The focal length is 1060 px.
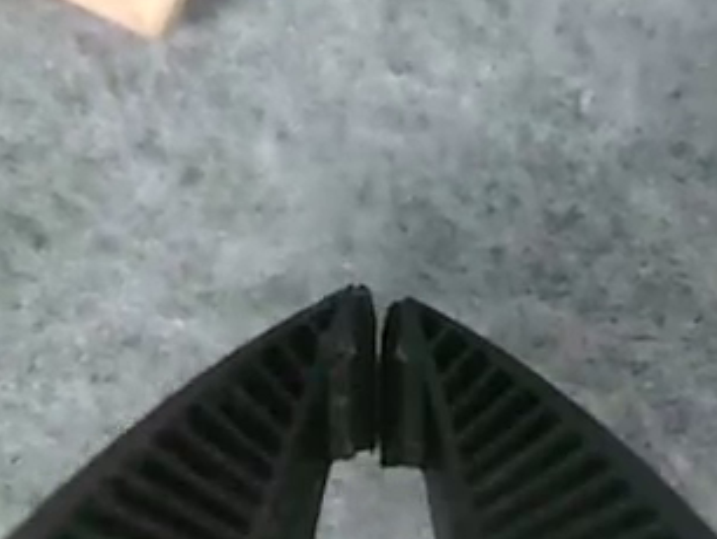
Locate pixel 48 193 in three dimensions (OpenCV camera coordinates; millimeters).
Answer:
(-37, -9, 129)

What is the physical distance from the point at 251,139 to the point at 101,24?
2.2 cm

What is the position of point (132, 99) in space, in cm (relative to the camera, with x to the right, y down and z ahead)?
(-2.7, -2.0, 12.6)

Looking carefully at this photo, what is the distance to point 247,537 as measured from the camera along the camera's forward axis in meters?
0.094

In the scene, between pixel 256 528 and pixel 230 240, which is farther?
pixel 230 240

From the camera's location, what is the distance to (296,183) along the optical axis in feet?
0.425

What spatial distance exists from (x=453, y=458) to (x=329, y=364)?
1.8 centimetres

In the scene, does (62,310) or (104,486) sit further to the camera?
(62,310)

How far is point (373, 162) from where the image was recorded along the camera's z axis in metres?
0.129

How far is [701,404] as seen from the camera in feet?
0.457

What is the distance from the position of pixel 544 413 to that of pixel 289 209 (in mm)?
42

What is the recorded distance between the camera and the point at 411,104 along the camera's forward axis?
0.416ft

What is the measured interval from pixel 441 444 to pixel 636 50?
5.4cm

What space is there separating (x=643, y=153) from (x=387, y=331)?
0.126ft

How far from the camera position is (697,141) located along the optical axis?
12.8 cm

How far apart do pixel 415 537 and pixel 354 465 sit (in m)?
0.013

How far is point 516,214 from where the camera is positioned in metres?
0.131

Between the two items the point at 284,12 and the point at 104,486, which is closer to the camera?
the point at 104,486

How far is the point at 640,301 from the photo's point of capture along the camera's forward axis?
5.30 inches

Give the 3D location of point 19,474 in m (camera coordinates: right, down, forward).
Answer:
(-0.042, 0.025, 0.141)

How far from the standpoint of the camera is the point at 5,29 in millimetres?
123
